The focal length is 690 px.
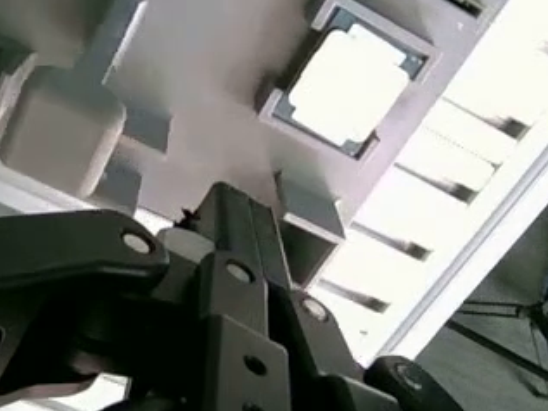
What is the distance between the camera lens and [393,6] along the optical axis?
0.319m

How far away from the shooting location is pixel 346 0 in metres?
0.305

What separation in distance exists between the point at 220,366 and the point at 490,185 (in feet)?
1.021

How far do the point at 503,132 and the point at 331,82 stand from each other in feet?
0.331

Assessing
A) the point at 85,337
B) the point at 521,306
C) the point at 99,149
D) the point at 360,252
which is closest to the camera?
the point at 85,337

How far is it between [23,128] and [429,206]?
245 millimetres

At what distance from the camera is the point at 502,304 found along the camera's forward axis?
133.4cm

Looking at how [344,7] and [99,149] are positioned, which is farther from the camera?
[344,7]

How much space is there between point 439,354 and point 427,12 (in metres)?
1.293

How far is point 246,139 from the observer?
342 millimetres

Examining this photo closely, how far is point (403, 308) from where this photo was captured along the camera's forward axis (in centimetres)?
40.6

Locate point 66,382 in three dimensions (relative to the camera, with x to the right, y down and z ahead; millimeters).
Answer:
(-33, 28, 104)

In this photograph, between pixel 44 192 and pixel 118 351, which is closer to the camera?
pixel 118 351

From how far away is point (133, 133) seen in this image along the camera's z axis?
301 mm

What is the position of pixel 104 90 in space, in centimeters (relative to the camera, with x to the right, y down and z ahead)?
(-4.9, -3.3, 19.6)

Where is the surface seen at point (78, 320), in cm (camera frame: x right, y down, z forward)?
(-3.0, 1.8, 10.3)

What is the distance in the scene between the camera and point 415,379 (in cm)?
11.9

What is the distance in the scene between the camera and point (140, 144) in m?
0.297

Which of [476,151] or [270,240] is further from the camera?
[476,151]

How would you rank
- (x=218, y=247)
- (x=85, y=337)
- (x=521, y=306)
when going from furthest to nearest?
(x=521, y=306)
(x=218, y=247)
(x=85, y=337)

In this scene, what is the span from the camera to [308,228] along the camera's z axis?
324mm

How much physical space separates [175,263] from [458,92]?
25.9cm

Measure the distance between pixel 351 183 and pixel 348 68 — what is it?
0.219 ft
